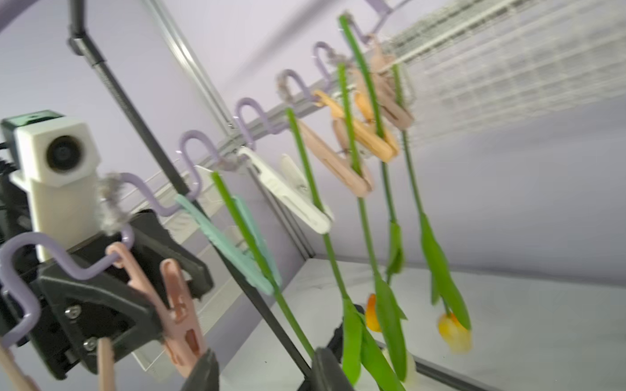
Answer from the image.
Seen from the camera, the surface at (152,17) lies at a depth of 680 mm.
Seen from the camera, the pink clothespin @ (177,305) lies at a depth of 158 mm.
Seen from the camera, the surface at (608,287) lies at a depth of 466 mm.
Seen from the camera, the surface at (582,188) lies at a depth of 442 mm.
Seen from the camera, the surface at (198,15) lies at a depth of 634 mm.
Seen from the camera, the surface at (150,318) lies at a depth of 137 mm.
